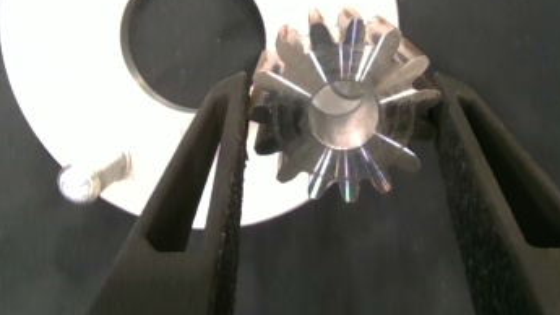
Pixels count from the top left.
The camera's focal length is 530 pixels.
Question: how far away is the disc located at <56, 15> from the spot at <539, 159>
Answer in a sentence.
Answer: The distance is about 0.178 m.

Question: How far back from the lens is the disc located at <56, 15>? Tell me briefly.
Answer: Estimated at 0.181 m.

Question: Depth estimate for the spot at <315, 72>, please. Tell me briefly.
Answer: Roughly 0.110 m.

